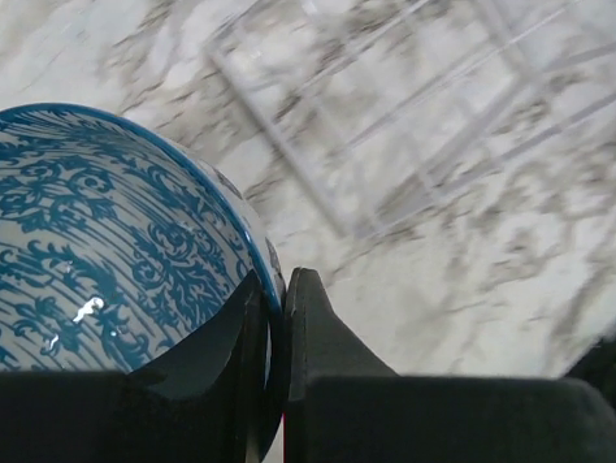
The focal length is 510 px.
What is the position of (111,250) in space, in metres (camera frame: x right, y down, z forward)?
(-0.067, 0.006, 0.173)

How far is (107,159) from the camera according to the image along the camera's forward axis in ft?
0.511

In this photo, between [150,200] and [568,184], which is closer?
[150,200]

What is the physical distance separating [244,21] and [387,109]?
4.39 inches

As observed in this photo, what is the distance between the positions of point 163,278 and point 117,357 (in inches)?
1.27

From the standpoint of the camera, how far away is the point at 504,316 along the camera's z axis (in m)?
0.400

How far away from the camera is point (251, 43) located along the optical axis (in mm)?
308

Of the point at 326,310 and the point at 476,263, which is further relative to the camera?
the point at 476,263

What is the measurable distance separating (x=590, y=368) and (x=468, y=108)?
0.249m

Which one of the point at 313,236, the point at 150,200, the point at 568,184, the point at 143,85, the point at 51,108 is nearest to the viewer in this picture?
the point at 51,108

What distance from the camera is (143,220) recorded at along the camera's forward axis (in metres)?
0.168

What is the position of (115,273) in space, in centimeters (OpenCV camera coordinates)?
(-6.6, 1.4, 17.5)

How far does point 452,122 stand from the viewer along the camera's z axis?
36.9 centimetres

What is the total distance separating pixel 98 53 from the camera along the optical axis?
0.276 meters

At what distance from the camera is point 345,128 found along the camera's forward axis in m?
0.336

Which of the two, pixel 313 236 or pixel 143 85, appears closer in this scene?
pixel 143 85

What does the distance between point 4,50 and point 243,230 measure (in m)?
0.217

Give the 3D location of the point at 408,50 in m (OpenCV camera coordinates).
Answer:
(0.070, -0.126, 0.351)

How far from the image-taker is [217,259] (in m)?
0.161

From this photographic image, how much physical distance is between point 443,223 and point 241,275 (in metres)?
0.248

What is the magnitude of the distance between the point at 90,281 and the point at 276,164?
6.52 inches

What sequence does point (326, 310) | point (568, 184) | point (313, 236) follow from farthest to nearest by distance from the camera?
point (568, 184) → point (313, 236) → point (326, 310)

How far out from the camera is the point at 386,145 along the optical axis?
0.349 m
